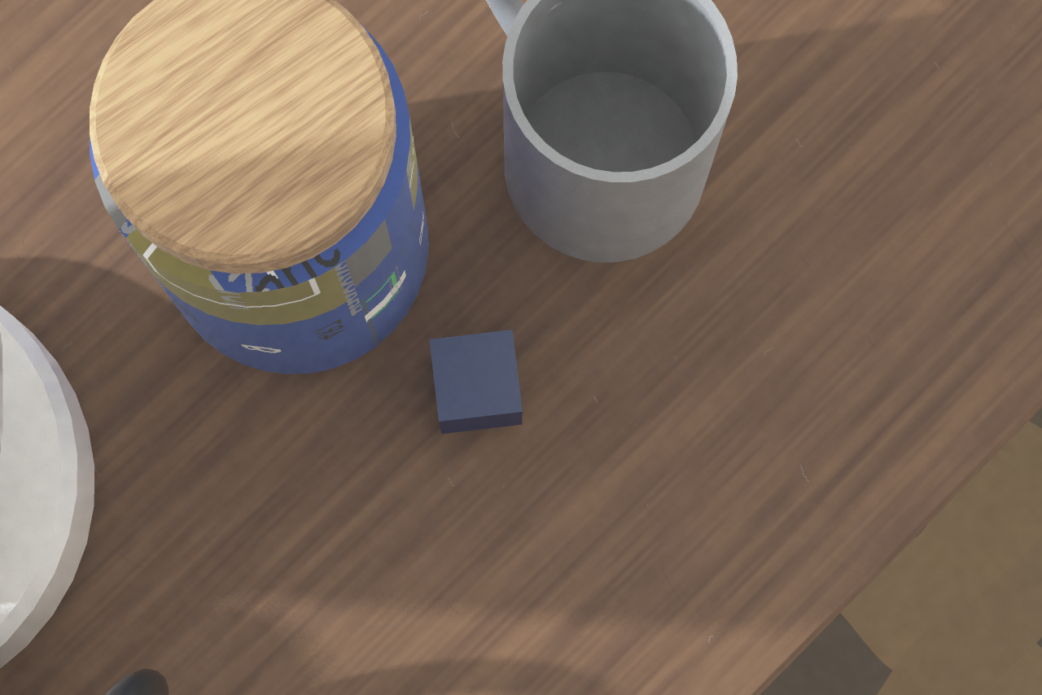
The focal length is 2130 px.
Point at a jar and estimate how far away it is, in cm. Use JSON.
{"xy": [264, 176], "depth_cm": 54.3}
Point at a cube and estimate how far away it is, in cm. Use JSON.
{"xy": [476, 382], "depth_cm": 65.7}
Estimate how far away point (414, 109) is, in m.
0.700
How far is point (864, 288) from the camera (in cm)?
68.9
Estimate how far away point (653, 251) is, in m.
0.691
